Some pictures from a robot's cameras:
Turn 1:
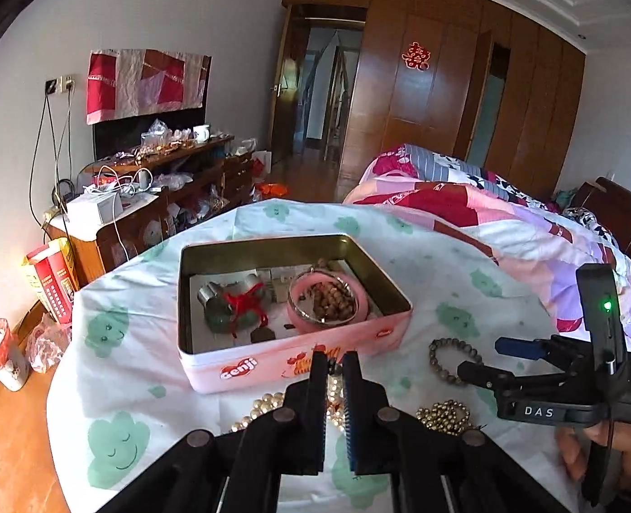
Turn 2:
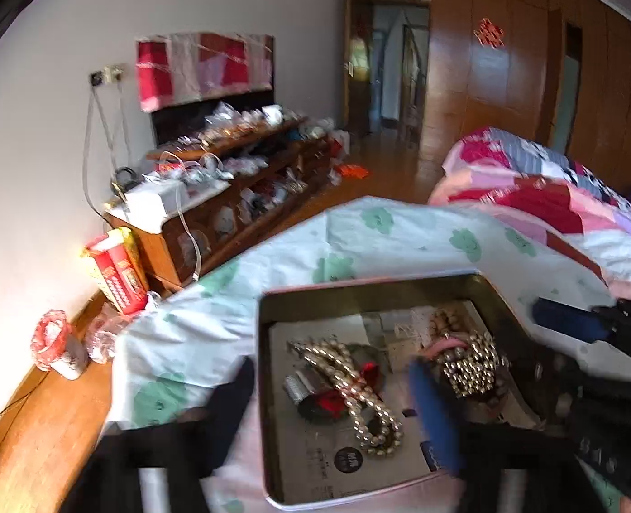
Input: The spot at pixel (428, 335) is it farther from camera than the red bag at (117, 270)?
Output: No
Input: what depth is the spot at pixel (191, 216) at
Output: 3 ft
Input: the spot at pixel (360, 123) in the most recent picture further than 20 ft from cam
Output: No
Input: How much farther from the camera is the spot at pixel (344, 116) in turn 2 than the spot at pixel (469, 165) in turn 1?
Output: 4 ft
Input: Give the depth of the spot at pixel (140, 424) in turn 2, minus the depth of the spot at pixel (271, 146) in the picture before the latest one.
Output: -10 ft
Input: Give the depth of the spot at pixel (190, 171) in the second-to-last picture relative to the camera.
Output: 5 ft
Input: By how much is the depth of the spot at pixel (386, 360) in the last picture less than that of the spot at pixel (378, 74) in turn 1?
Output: 7 ft
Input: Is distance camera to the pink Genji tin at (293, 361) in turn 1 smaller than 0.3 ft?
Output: No
